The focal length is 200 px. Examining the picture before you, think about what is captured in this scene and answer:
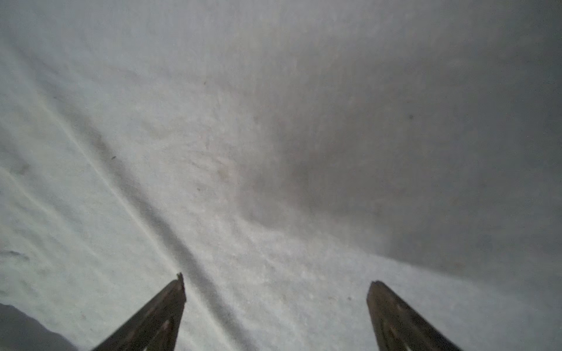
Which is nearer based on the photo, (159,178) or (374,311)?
(374,311)

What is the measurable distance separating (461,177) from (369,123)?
51mm

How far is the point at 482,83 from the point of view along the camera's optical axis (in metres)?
0.091

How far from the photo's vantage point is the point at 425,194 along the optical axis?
10.3 centimetres

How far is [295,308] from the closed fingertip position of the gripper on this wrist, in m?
0.050

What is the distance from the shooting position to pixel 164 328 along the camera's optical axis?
7.8 centimetres

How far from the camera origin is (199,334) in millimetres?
154

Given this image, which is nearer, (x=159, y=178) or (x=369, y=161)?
(x=369, y=161)

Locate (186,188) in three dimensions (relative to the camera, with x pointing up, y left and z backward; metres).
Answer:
(-0.008, 0.061, -0.136)

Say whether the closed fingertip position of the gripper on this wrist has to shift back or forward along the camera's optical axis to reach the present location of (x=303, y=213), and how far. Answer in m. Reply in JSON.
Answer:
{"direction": "forward", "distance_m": 0.026}

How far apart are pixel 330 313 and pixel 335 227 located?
54 millimetres

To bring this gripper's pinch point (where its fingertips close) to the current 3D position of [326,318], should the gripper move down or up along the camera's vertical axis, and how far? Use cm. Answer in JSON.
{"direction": "down", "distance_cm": 3.5}

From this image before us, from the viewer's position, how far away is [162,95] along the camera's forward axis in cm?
13.0

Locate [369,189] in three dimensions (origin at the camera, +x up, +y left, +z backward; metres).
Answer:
(-0.007, -0.053, -0.110)

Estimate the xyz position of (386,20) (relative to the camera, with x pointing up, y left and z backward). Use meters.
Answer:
(0.072, -0.055, -0.096)

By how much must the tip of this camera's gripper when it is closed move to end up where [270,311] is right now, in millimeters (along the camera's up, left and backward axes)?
(-36, 1, -41)

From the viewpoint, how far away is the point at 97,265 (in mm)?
169

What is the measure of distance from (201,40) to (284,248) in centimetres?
13.0

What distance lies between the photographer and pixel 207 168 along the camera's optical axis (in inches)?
5.13

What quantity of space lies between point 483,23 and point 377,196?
85 millimetres

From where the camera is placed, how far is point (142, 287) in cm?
16.0

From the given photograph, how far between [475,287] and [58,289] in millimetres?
326

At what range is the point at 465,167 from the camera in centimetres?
9.8

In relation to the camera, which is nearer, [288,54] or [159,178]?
[288,54]

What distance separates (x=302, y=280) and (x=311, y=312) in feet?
0.071
